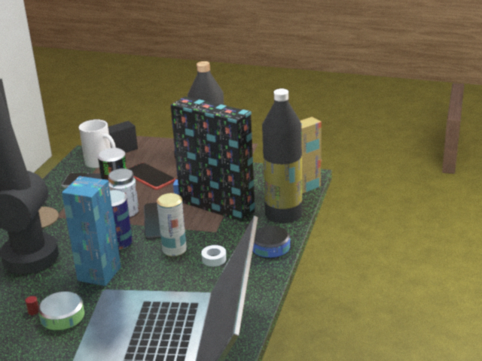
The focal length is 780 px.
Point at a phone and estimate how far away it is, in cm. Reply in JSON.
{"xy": [151, 176], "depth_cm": 200.8}
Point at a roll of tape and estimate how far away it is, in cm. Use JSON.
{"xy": [214, 259], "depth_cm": 165.2}
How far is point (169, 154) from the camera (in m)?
2.13
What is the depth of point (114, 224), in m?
1.61
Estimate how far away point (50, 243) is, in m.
1.70
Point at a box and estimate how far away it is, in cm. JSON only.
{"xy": [123, 136], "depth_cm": 212.6}
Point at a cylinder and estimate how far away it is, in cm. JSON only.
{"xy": [32, 305], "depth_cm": 153.0}
